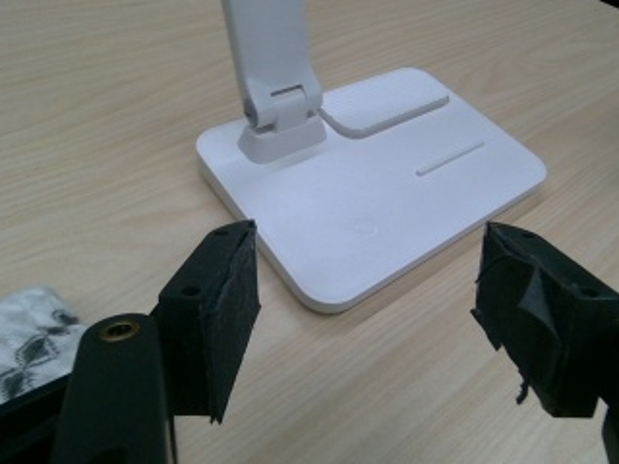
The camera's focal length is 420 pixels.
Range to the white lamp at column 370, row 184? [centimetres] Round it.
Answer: The camera is 21 centimeters from the white lamp at column 370, row 184.
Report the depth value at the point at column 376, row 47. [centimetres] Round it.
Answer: 34 centimeters, roughly.
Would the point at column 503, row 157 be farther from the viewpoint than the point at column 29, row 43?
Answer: no
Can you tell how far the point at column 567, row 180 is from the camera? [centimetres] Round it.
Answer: Roughly 25 centimeters from the viewpoint.
